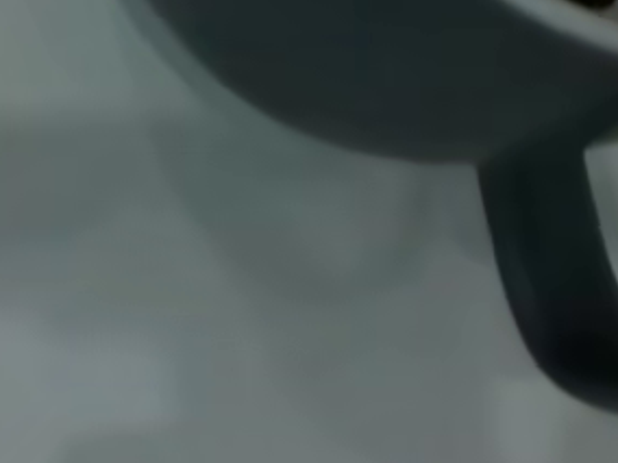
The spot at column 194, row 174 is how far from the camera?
Estimated at 18.4 centimeters.
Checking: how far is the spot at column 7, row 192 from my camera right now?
Looks like 17.7 centimeters.
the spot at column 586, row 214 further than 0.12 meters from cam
Yes.
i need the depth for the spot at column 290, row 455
The camera is 19.1 centimeters from the spot at column 290, row 455.
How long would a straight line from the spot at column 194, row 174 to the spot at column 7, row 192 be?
About 2.6 centimeters, straight-line.
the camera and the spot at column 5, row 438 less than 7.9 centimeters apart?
No.
